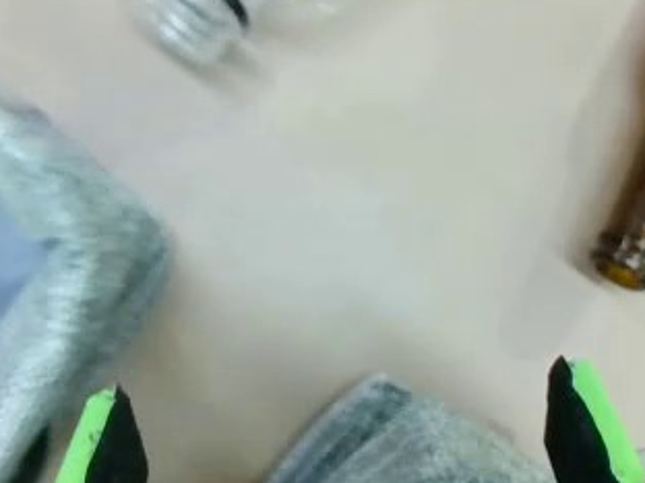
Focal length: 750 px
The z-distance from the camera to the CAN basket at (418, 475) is 16 centimetres.
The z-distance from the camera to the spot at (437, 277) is 26 centimetres.
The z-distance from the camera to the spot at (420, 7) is 27 centimetres.
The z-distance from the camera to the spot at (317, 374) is 25 centimetres.
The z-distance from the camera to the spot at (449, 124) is 26 centimetres.
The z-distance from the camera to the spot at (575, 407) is 12 centimetres.
